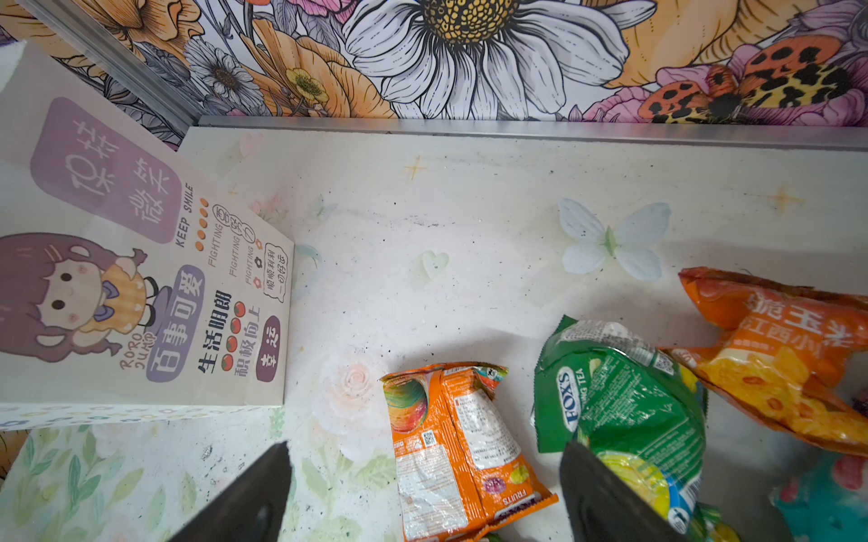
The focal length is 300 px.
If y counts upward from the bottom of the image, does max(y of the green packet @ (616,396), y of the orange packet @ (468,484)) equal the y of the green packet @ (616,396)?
Yes
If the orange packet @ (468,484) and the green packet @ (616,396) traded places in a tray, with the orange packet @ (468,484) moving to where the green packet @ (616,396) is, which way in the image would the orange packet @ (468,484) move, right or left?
Right
